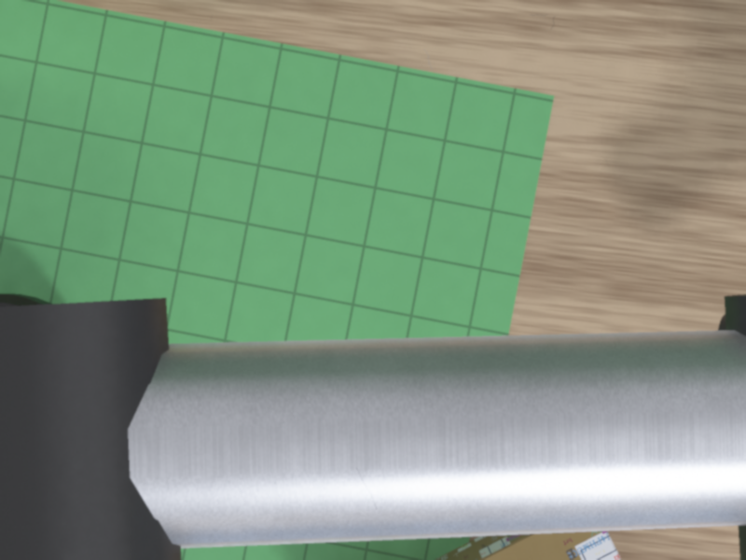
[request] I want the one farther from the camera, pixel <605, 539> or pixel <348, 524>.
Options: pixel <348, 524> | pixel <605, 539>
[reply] pixel <605, 539>
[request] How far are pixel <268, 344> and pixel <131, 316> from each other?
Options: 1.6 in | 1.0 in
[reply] 1.6 in
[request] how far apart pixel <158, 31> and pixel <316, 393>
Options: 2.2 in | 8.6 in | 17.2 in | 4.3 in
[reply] 17.2 in
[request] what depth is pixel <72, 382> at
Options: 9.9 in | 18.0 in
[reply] 18.0 in
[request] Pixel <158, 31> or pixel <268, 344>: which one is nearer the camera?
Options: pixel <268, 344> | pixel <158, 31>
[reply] pixel <268, 344>
